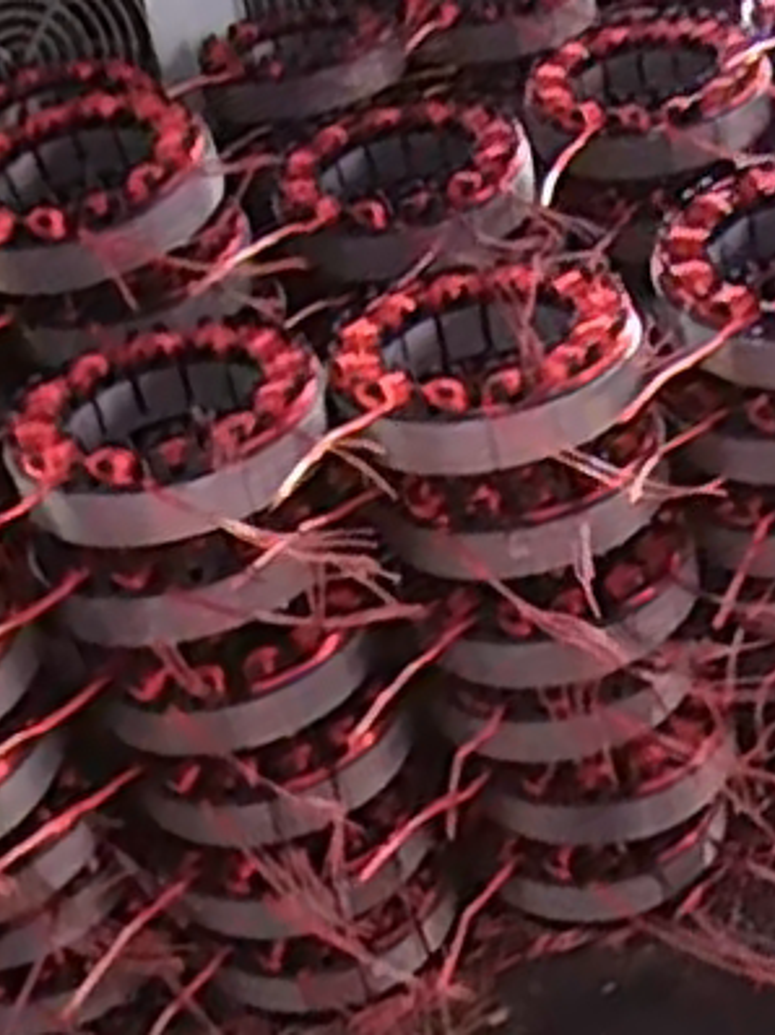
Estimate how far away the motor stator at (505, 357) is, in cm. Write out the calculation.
Endpoints: (330, 384), (642, 359)
Actual size: about 8.8 cm
Apparent size = sqrt((642 - 330)^2 + (384 - 359)^2) = 313 px
Focal length: about 1530 px
Distance = focal length * actual size / apparent size = 1530 * 8.8 / 313 = 43.0 cm
